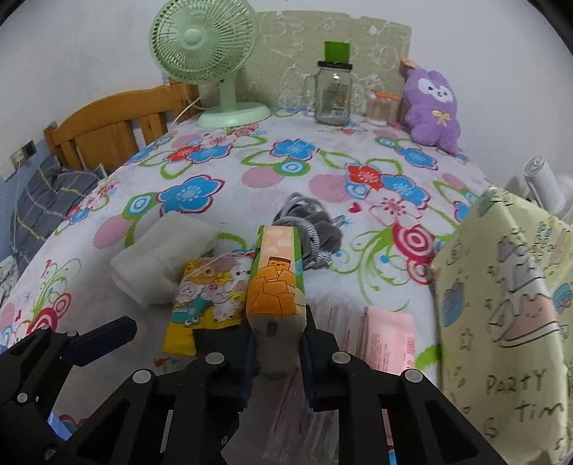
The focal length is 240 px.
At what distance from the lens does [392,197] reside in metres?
0.267

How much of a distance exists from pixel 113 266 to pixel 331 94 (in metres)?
0.463

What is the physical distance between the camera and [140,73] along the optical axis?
0.530 metres

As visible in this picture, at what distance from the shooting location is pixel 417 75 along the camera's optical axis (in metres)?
0.402

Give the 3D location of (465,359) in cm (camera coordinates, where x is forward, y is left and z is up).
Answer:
(9.4, -10.6, -7.0)

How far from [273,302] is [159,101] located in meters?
0.746

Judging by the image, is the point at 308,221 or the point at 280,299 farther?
the point at 308,221

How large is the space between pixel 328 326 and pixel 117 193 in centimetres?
33.9

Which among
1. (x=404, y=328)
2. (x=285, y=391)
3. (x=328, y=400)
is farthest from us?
(x=404, y=328)

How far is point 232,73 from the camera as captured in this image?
1.248 feet

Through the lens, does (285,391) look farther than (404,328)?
No

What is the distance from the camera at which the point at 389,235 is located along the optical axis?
220mm

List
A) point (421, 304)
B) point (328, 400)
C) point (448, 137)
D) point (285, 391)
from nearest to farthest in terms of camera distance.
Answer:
point (328, 400) < point (285, 391) < point (421, 304) < point (448, 137)

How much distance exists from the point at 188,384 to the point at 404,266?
0.624 feet

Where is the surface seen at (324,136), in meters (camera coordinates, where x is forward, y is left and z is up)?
(0.409, -0.070, 0.178)

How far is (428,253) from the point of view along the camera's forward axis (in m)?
0.201

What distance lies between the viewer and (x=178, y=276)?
164 mm

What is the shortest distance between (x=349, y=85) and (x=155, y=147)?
41.2 cm

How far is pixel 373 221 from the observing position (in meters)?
0.233

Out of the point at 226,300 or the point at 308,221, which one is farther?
the point at 308,221

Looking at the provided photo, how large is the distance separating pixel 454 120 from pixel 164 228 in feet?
1.889

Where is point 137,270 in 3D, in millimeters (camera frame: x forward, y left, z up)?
(153, 112, -27)

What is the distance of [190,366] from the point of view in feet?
0.223
